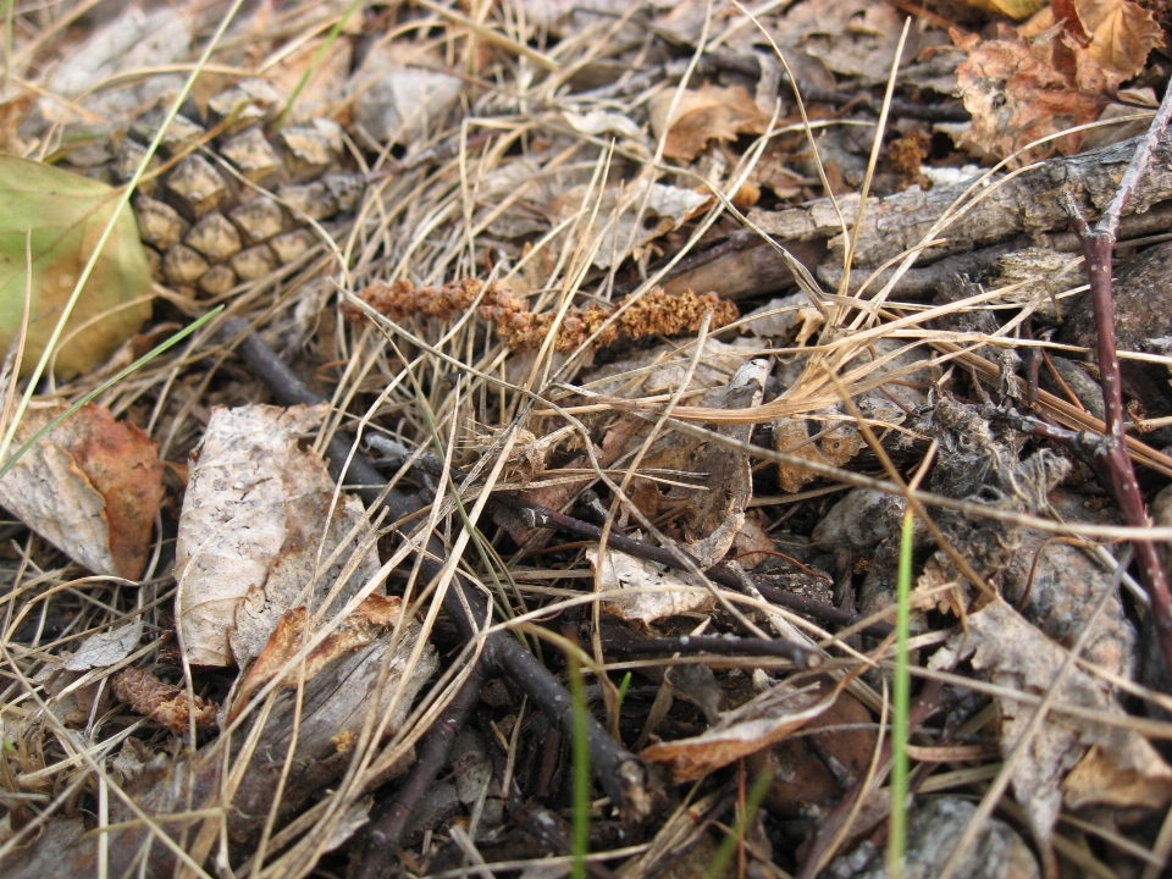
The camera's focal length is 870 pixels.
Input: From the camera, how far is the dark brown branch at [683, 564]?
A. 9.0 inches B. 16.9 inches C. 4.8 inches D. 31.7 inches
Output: C.
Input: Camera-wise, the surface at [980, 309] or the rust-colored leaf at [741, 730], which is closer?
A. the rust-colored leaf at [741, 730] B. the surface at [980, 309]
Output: A.
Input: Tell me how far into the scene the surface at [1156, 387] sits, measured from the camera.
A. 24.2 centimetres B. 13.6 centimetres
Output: B.
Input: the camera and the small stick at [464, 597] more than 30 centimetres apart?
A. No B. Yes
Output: A.
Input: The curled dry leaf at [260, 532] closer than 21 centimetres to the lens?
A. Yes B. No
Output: A.
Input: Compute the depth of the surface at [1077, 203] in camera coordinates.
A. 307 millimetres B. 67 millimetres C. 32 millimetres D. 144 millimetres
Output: D.
